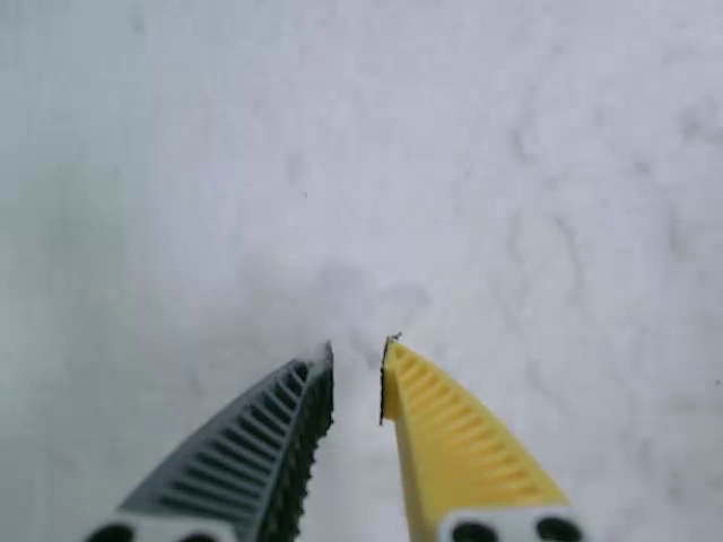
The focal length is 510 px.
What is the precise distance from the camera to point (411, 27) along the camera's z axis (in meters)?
0.163

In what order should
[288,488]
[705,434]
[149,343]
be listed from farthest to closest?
[149,343], [705,434], [288,488]

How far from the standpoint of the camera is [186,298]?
0.159m

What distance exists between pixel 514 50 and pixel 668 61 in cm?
4.5

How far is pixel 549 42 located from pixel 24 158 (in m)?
0.175

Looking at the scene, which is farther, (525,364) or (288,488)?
(525,364)

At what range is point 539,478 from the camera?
0.283 ft

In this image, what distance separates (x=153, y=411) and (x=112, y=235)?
0.057 metres

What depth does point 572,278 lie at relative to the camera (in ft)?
0.483

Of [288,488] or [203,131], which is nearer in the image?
[288,488]

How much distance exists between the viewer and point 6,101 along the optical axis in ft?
0.578

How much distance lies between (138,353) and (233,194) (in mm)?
57

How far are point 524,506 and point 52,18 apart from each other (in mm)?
208

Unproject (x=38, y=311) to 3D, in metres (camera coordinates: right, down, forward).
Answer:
(-0.103, 0.013, 0.164)

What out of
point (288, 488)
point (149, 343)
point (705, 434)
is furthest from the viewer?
point (149, 343)

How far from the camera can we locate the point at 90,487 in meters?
0.155

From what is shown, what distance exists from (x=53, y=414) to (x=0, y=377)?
0.074 feet

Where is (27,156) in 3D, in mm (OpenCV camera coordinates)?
(-112, -39, 172)

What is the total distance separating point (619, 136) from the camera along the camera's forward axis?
15.1 cm

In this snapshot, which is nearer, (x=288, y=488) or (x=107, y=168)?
(x=288, y=488)

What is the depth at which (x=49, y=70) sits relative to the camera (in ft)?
0.576

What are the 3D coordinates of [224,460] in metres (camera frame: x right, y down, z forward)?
(-0.023, 0.032, 0.087)

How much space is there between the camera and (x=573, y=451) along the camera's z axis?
0.141m
